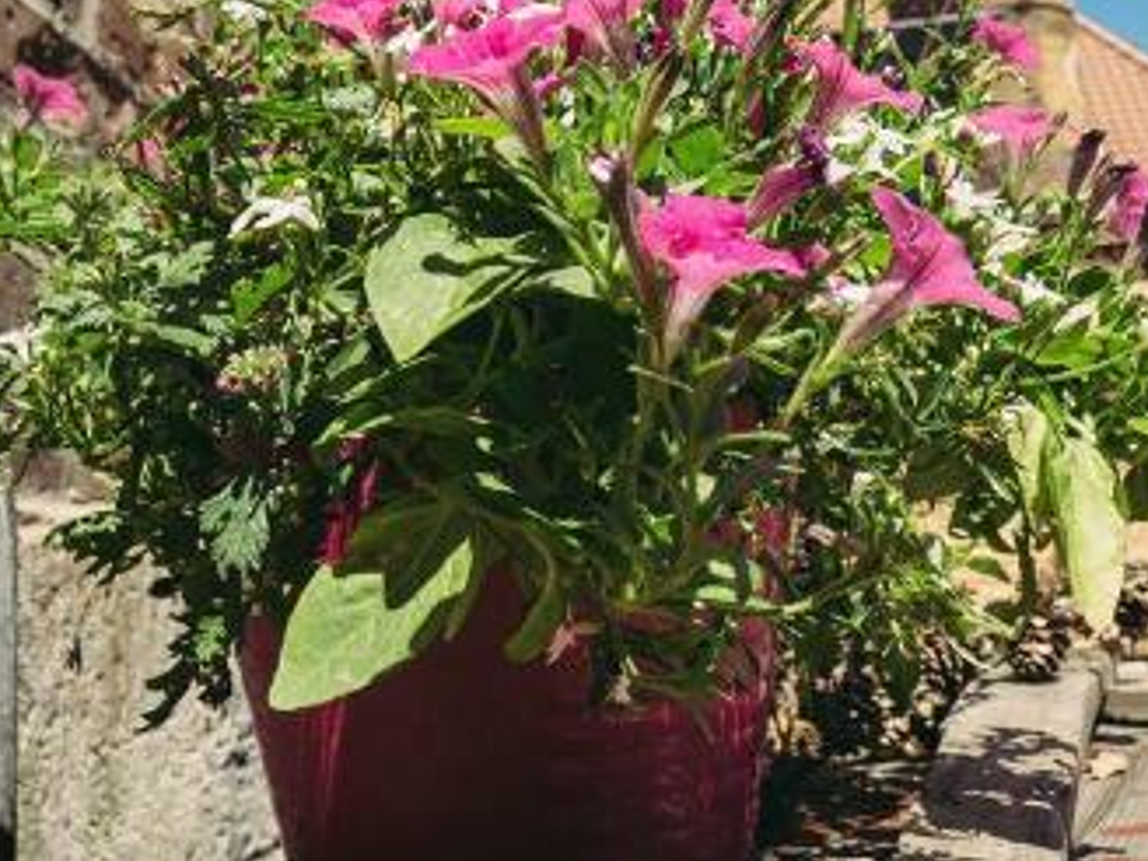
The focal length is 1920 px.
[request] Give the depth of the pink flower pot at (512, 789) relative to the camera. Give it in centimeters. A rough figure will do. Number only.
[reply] 65
